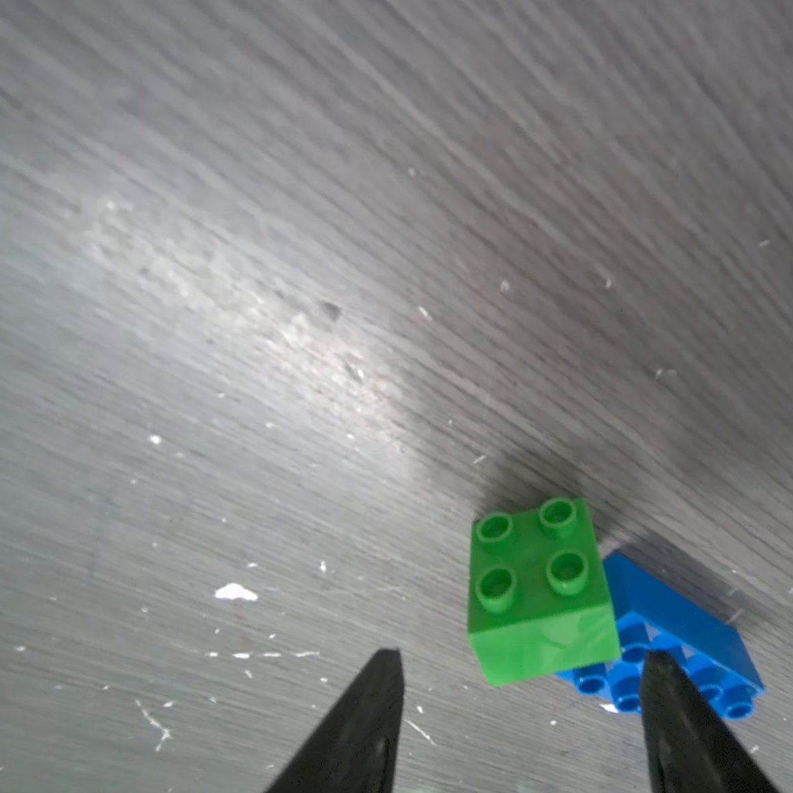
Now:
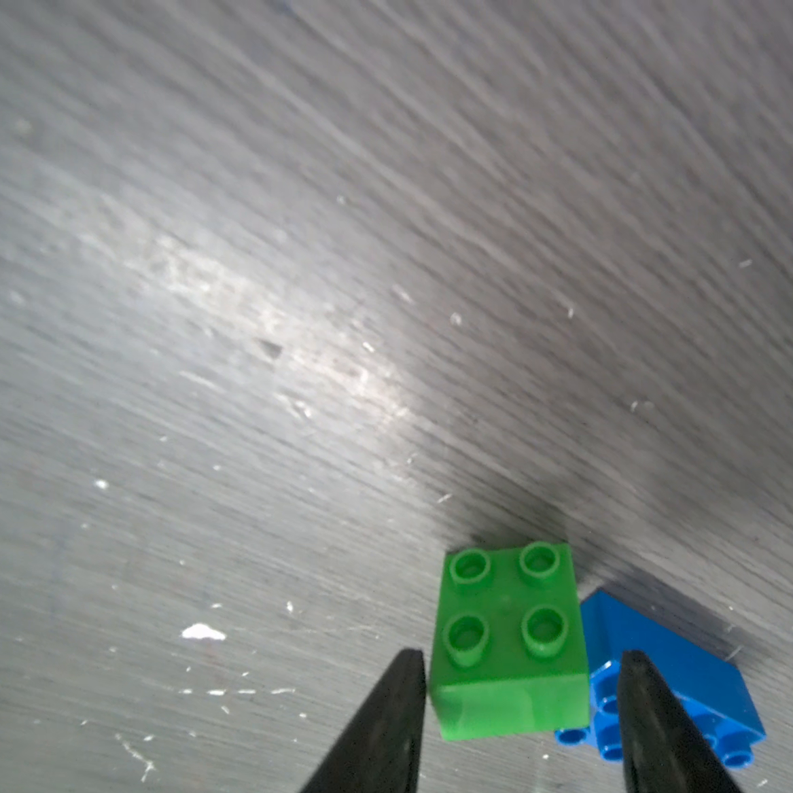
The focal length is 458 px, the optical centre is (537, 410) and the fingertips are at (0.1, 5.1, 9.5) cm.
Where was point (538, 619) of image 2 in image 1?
[560, 563]
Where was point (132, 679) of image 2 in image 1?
[159, 642]
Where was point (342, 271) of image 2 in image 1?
[406, 238]
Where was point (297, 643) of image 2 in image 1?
[327, 604]
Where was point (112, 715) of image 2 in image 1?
[135, 680]
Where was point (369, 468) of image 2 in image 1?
[412, 428]
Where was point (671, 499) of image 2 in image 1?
[686, 464]
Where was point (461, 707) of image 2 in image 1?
[491, 654]
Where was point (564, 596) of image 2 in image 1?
[583, 542]
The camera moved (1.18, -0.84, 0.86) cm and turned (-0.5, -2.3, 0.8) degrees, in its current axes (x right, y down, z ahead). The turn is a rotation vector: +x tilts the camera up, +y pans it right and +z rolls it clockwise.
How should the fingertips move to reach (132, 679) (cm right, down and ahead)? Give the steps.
Match in image 1: (159, 642)
Lens distortion: small
Corrected for the turn = (159, 642) rotated by (0.5, 2.3, -0.8) degrees = (194, 635)
Disparity in x = 194 - 132 = 62 px
Pixels from centre = 194 - 537 = -343 px
Depth = (focal length · move right - pixels from centre · move ahead) / disparity = (458 · 1.18 - (-343) · 0.86) / 62 = (540.44 - (-294.98)) / 62 = 835.42 / 62 = 13.5 cm
Right of the camera ≈ -12.0 cm
Down from the camera ≈ 7.4 cm
From the fingertips = (right, down, depth) - fingertips = (-12.0, 7.4, 13.5) - (0.1, 5.1, 9.5) = (-12.1, 2.3, 4.0) cm
Between the fingers? no
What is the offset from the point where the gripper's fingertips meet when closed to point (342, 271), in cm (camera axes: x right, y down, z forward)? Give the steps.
Match in image 1: (406, 238)
Lens distortion: small
Corrected for the turn = (406, 238) rotated by (0.5, 2.3, -0.8) degrees = (423, 237)
Disparity in x = 423 - 342 = 81 px
Pixels from centre = 423 - 537 = -114 px
Depth = (focal length · move right - pixels from centre · move ahead) / disparity = (458 · 1.18 - (-114) · 0.86) / 81 = (540.44 - (-98.04)) / 81 = 638.48 / 81 = 7.9 cm
Right of the camera ≈ -3.4 cm
Down from the camera ≈ -2.2 cm
From the fingertips = (right, down, depth) - fingertips = (-3.4, -2.2, 7.9) - (0.1, 5.1, 9.5) = (-3.5, -7.3, -1.6) cm
Between the fingers? no
